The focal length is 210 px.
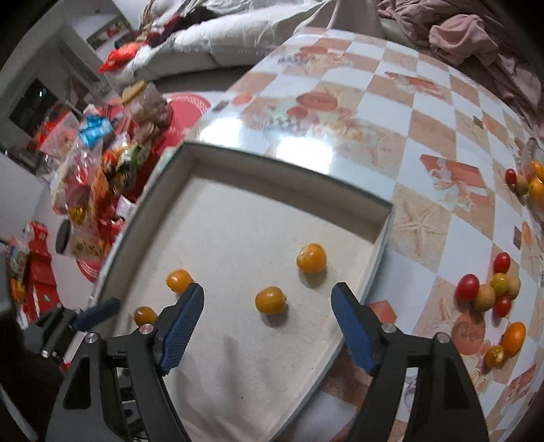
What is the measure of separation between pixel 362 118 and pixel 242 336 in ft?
0.823

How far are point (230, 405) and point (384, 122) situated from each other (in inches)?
12.66

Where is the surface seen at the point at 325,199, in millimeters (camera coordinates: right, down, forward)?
(48, -27, 167)

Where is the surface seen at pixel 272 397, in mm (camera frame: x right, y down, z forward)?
(4, 132, 129)

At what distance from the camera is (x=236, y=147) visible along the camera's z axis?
221 mm

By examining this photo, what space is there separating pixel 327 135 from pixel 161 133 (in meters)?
0.589

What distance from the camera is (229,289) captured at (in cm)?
16.7

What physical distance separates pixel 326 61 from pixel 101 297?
0.450 metres

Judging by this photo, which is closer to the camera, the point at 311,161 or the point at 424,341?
the point at 424,341

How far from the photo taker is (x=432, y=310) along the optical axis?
123 millimetres

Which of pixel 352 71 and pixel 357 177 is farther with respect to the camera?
pixel 352 71

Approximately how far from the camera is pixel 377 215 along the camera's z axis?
0.144m

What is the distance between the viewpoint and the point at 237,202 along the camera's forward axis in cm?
19.4

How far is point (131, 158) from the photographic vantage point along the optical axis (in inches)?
17.85

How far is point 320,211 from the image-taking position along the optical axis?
17.1 cm

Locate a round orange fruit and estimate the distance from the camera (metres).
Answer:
[271,300], 0.138 metres

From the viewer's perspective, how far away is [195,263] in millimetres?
182
